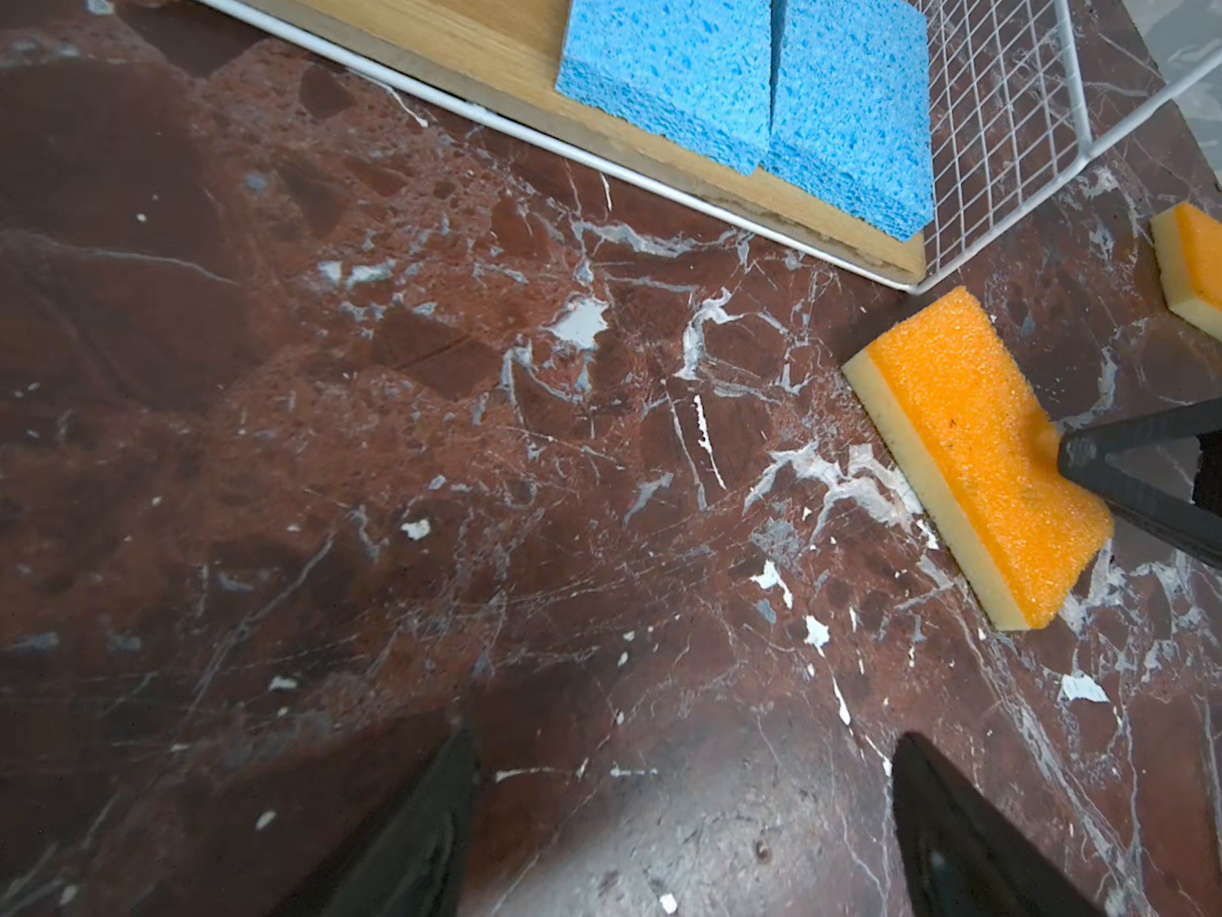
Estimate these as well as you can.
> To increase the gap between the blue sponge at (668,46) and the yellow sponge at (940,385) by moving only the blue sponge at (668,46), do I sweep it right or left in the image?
left
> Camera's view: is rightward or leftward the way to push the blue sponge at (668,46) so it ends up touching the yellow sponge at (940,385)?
rightward
